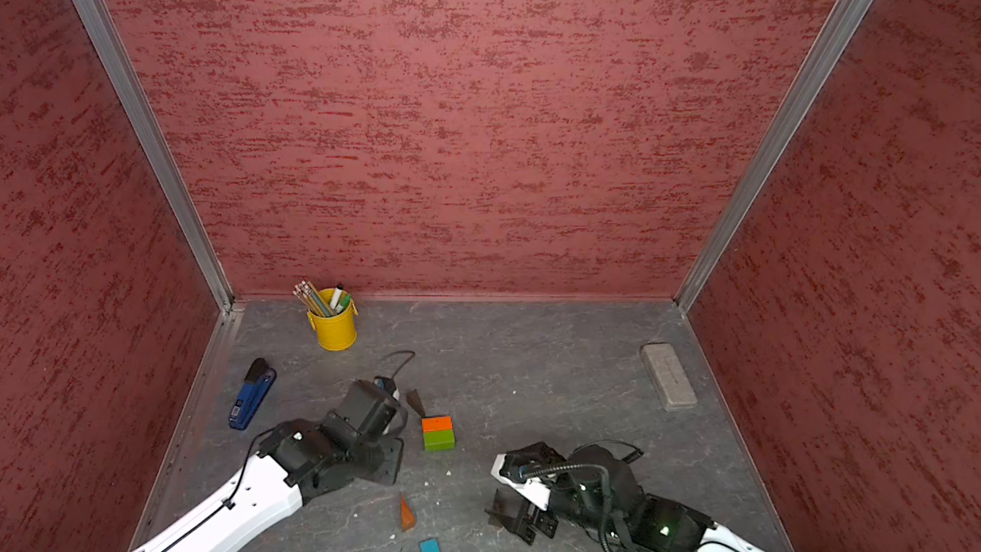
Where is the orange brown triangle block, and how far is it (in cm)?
(409, 519), 85.1 cm
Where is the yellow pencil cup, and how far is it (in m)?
(336, 331), 1.099 m
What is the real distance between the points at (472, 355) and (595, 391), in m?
0.285
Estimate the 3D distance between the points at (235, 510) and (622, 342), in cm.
95.8
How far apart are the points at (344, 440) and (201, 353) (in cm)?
76.9
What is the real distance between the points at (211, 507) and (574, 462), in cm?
41.2
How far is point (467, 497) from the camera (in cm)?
91.1
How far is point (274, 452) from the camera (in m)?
0.512
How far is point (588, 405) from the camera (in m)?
1.042
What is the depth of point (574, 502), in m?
0.636
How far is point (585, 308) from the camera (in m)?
1.225
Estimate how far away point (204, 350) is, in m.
1.186
